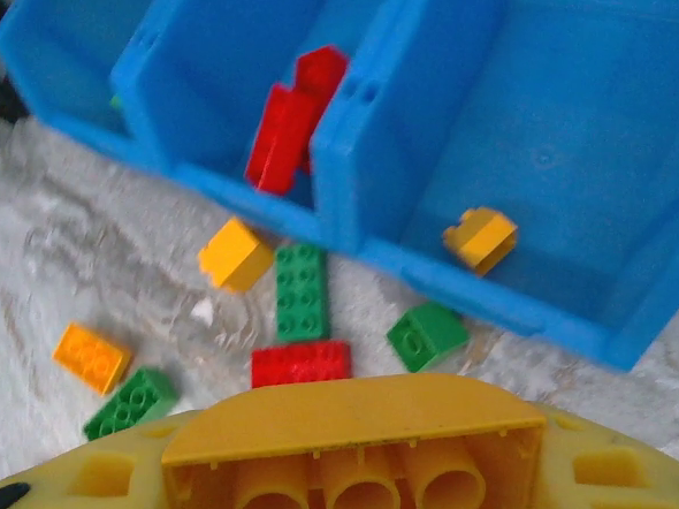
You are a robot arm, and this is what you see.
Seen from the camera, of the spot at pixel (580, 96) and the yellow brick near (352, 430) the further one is the spot at pixel (580, 96).
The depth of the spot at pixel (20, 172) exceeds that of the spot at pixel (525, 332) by 24.4 cm.
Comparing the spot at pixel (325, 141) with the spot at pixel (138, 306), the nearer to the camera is the spot at pixel (325, 141).
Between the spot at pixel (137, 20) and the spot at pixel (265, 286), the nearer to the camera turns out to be the spot at pixel (265, 286).
